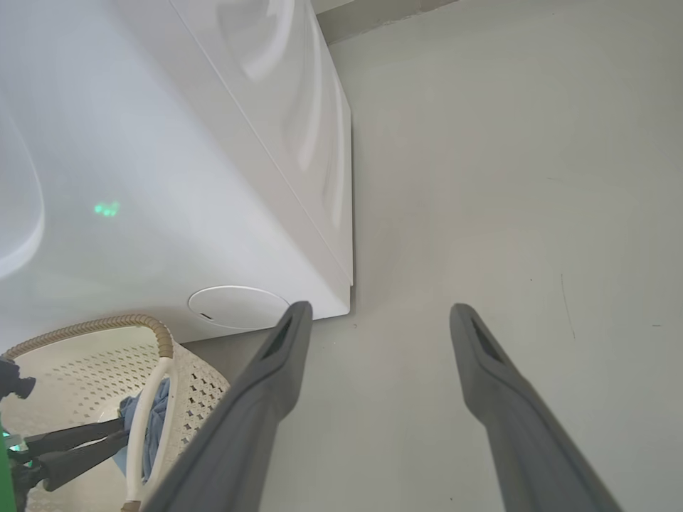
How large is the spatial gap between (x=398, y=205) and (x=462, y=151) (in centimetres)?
12.7

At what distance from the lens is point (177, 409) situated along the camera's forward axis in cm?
30.4

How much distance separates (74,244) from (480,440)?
0.373 metres

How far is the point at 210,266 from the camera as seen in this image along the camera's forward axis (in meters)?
0.316

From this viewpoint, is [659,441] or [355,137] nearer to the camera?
[659,441]

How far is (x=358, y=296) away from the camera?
1.404 feet

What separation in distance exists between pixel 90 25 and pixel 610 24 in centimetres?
74.5

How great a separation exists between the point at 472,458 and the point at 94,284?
0.373 meters

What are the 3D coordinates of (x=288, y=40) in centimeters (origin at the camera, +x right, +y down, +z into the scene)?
(-5.4, -22.4, 36.8)

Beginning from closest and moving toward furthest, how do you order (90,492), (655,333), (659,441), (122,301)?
(659,441) → (655,333) → (122,301) → (90,492)

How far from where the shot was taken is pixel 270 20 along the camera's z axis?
32.9 centimetres

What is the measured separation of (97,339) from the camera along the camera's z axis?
1.287ft

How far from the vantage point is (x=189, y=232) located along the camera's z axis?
27.7cm

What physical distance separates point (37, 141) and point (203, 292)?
0.181 metres

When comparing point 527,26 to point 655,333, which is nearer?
point 655,333

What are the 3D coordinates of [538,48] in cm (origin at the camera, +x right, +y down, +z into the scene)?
(34.0, -36.1, 57.7)

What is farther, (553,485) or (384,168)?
(384,168)

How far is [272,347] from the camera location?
89 millimetres

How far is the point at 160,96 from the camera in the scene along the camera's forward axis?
186 millimetres

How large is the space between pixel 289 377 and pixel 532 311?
1.090ft

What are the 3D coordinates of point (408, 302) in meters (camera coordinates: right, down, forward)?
(0.078, 0.054, 0.399)

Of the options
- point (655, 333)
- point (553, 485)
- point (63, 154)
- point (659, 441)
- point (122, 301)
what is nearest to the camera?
point (553, 485)

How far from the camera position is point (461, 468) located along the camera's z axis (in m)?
0.294
